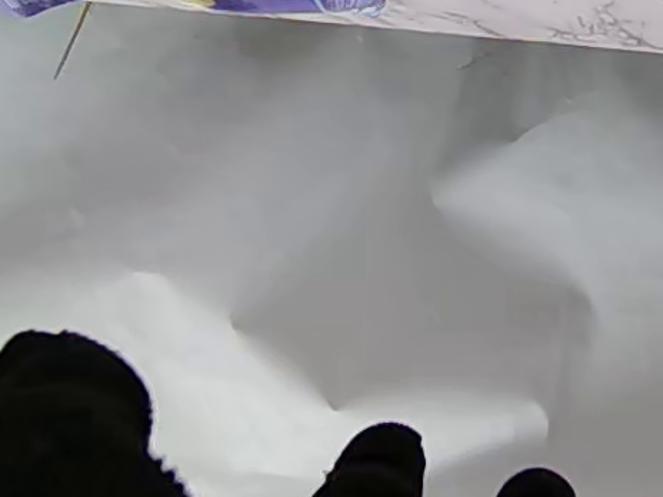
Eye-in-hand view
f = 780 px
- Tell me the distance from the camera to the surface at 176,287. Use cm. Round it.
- Judging by eye, the surface at 176,287 is 78 cm from the camera.
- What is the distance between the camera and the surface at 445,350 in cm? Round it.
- The surface at 445,350 has a depth from the camera of 76 cm.
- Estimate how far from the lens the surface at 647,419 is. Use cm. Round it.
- The surface at 647,419 has a depth from the camera of 71 cm.
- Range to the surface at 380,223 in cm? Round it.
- The estimated depth of the surface at 380,223 from the camera is 78 cm.
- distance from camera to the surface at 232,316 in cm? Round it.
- Along the camera's viewing axis, the surface at 232,316 is 77 cm out.
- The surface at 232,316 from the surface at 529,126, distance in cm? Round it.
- Measured in 3D, the distance from the surface at 232,316 to the surface at 529,126 is 34 cm.
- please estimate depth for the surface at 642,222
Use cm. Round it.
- Looking through the camera, the surface at 642,222 is about 71 cm away.
